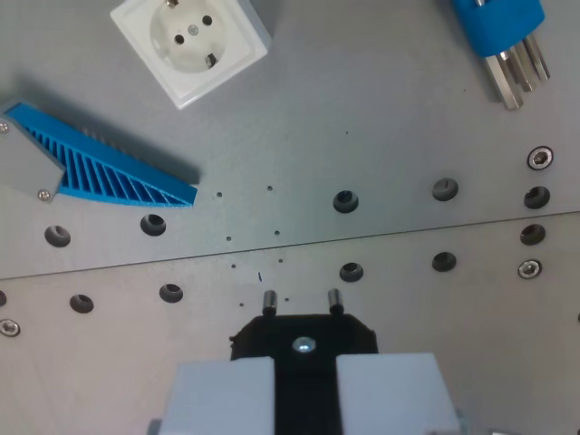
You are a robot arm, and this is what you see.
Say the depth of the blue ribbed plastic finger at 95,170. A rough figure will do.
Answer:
0.35 meters.
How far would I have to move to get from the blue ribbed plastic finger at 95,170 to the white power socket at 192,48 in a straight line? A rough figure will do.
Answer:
0.10 meters.
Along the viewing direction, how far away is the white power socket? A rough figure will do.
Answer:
0.31 meters.
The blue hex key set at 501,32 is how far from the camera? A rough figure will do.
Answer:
0.32 meters.
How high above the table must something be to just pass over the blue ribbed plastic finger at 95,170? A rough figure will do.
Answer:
0.04 meters.
